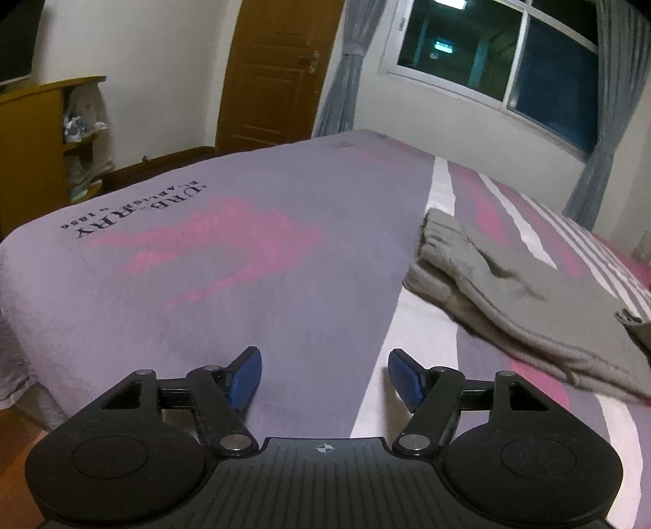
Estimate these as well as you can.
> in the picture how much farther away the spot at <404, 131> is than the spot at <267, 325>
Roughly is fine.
1615 mm
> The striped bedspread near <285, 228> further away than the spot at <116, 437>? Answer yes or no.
yes
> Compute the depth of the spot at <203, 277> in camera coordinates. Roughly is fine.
186 mm
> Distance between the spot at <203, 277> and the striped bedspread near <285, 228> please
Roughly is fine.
106 mm
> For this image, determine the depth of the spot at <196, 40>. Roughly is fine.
1503 mm
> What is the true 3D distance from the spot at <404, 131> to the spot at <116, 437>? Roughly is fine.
2093 mm
